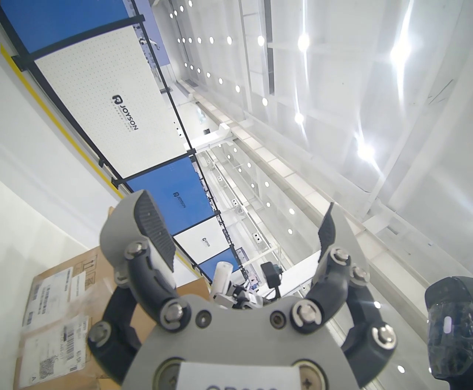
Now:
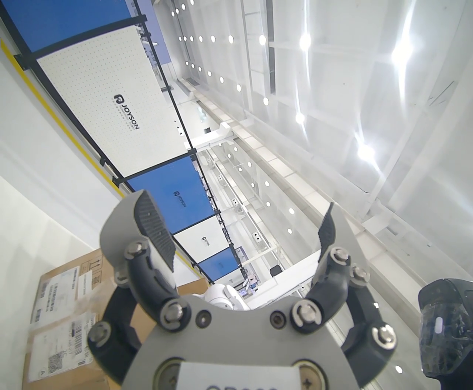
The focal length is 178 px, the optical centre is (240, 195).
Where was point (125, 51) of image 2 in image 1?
[123, 52]
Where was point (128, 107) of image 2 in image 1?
[127, 107]
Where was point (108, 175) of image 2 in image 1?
[106, 176]
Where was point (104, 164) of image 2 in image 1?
[103, 165]
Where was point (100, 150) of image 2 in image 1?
[99, 152]
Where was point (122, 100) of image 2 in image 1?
[120, 101]
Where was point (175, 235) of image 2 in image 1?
[175, 236]
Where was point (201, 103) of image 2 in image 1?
[200, 104]
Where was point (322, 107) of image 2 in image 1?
[321, 107]
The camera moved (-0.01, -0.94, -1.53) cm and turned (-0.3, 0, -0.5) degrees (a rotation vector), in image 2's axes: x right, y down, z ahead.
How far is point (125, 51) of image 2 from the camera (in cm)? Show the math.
Match in image 1: (123, 52)
Lens distortion: too large to triangulate
Depth by eye: about 164.9 cm
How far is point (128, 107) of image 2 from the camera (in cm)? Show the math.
Match in image 1: (127, 107)
Lens distortion: too large to triangulate
Depth by eye: about 197.1 cm
